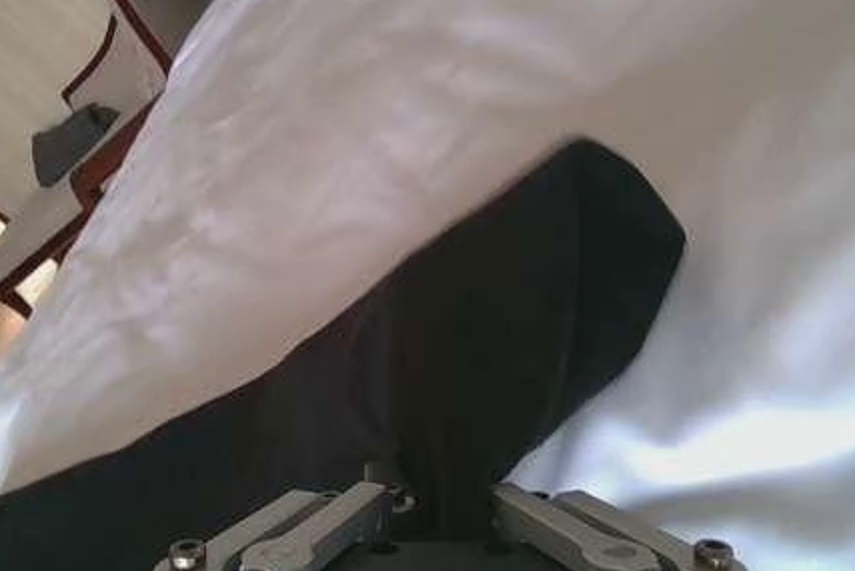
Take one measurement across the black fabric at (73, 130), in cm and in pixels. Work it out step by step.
Real size: about 44.4 cm
Edge pixels: (34, 170), (99, 105)
Apparent size = sqrt((99 - 34)^2 + (170 - 105)^2) = 92 px
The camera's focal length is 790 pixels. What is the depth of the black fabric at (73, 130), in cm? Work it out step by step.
Distance = focal length * real size / apparent size = 790 * 44.4 / 92 = 381.3 cm
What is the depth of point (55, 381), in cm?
62.6
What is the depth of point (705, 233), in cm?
25.0
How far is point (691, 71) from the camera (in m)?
0.338
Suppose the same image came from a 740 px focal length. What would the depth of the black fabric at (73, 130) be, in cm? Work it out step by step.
Distance = focal length * real size / apparent size = 740 * 44.4 / 92 = 357.1 cm
